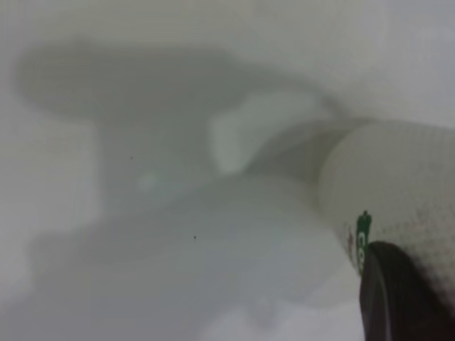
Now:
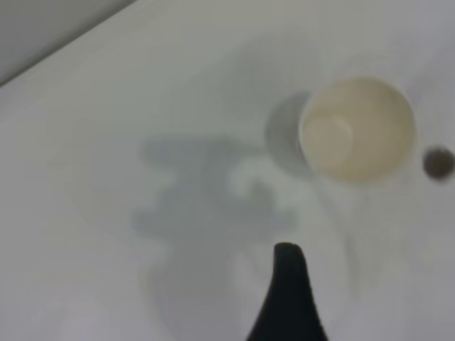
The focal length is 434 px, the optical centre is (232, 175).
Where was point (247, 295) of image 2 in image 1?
out of view
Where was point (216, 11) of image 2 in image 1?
out of view
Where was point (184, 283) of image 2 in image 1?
out of view
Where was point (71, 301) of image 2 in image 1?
out of view
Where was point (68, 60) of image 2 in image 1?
out of view
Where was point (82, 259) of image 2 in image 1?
out of view
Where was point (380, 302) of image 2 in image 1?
out of view
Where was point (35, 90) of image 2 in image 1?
out of view
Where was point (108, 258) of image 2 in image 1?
out of view
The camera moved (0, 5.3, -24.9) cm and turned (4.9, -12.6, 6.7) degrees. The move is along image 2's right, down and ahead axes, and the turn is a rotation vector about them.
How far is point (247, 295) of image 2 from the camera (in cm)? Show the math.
Match in image 1: out of view, so can't triangulate
Depth by eye ≈ 46.3 cm
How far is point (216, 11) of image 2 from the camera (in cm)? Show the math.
Match in image 1: out of view, so can't triangulate
Depth by eye ≈ 45.6 cm
